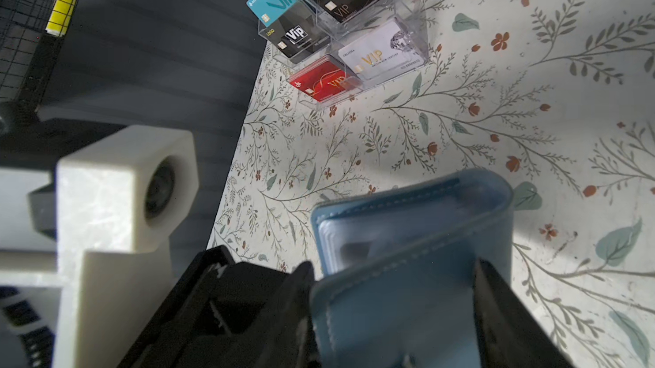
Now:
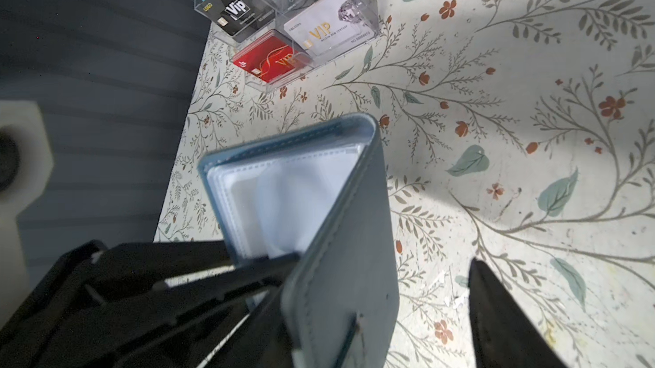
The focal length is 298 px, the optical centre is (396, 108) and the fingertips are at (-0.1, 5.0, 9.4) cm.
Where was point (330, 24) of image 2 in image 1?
[382, 51]
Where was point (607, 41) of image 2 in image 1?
out of view
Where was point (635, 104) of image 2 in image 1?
out of view
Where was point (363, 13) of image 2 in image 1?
[413, 42]
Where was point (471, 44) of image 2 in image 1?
[524, 78]
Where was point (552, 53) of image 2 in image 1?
[614, 95]
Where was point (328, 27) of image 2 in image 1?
[380, 55]
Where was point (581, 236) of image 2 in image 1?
[644, 291]
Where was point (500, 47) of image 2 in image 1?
[555, 84]
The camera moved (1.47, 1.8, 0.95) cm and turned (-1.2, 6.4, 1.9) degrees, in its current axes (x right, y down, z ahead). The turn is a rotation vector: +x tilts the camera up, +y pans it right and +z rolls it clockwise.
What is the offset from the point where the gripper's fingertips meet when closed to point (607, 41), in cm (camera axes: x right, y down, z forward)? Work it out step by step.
Same point in image 1: out of view, so can't triangulate
Depth by eye ≈ 18.8 cm
Right of the camera ≈ 13.4 cm
Down from the camera ≈ -4.0 cm
Offset = (right, down, depth) - fingertips = (13.4, -4.0, 18.8) - (-0.1, 5.0, 9.4) = (13.5, -9.0, 9.4) cm
Would closing now pinch that exact spot? no
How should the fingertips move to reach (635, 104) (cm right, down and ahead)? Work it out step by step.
Same point in image 1: out of view, so can't triangulate
Depth by eye ≈ 17.4 cm
Right of the camera = (x - centre x) × depth / focal length = (635 - 396) × 17.4 / 298 = 14.0 cm
Down from the camera = (y - centre y) × depth / focal length = (104 - 108) × 17.4 / 298 = -0.2 cm
Offset = (right, down, depth) - fingertips = (14.0, -0.2, 17.4) - (-0.1, 5.0, 9.4) = (14.1, -5.2, 8.0) cm
Would closing now pinch that exact spot? no
